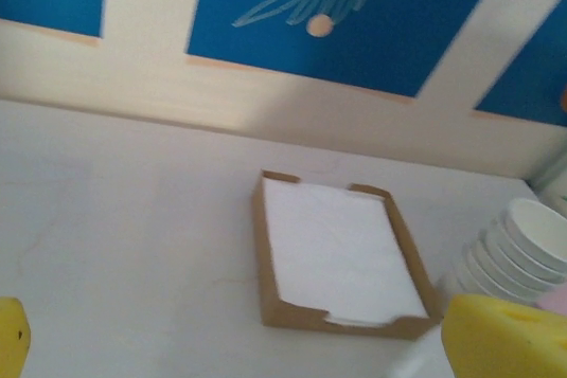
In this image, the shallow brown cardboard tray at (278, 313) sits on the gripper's right.
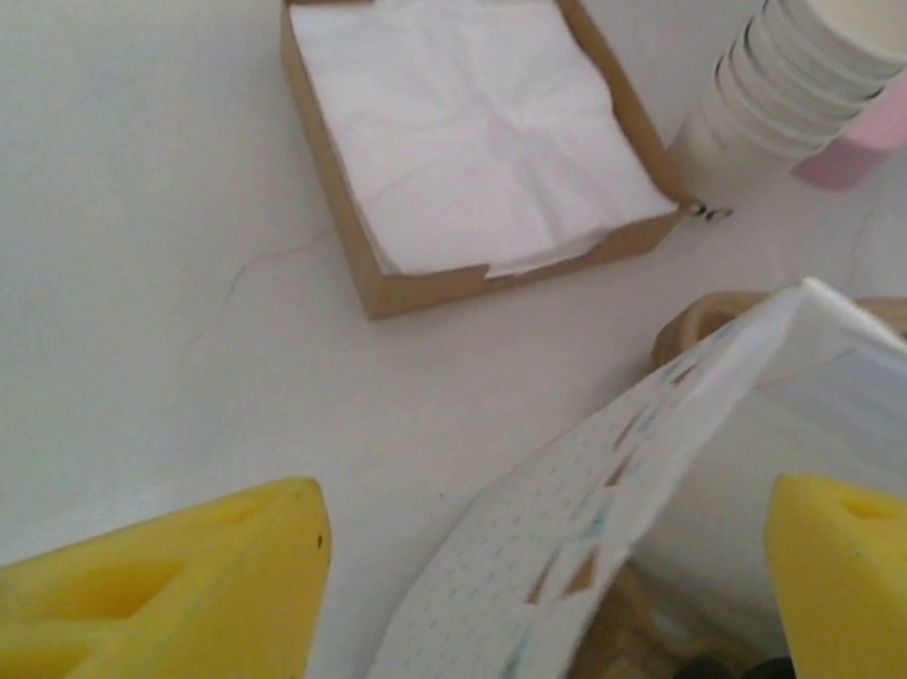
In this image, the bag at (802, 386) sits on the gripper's right.
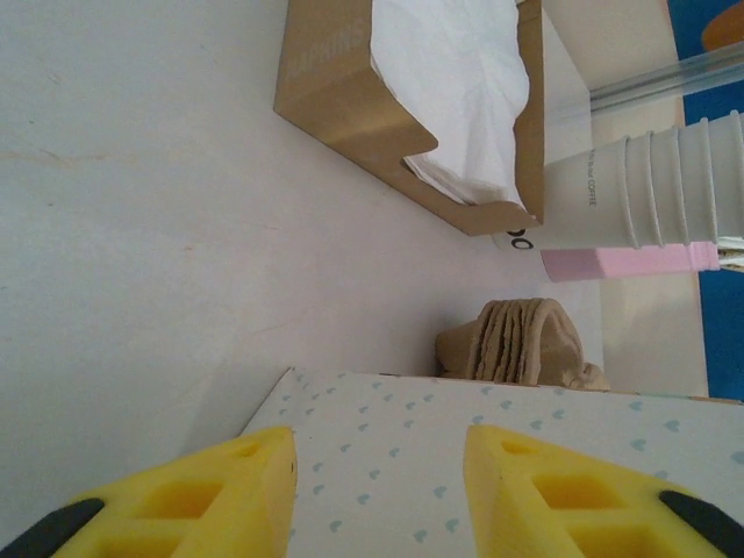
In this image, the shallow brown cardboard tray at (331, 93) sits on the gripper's left.
